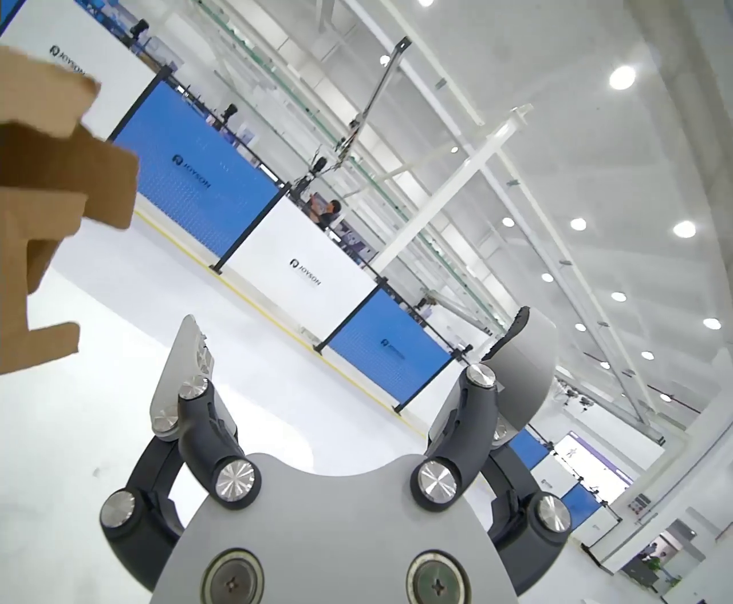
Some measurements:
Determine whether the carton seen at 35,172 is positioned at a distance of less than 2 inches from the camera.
no
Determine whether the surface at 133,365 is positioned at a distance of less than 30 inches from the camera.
yes
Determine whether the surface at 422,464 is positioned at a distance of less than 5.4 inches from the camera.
yes
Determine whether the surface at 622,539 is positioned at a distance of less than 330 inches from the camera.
yes
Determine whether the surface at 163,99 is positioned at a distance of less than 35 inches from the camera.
no
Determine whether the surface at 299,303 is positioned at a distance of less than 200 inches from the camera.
yes
